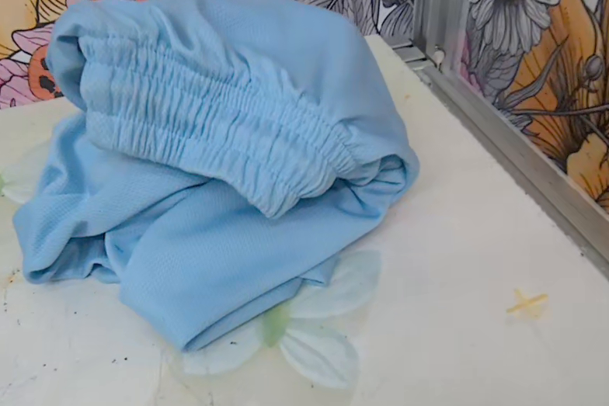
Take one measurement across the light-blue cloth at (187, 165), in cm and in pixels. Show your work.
True span ≈ 19.3 cm
Opposite edges: (53, 139), (389, 205)
Apparent span = √((389 − 53)² + (205 − 139)²) = 342 px
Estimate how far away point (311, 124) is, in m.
0.23
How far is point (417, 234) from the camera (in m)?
0.30
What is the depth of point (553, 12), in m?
0.38
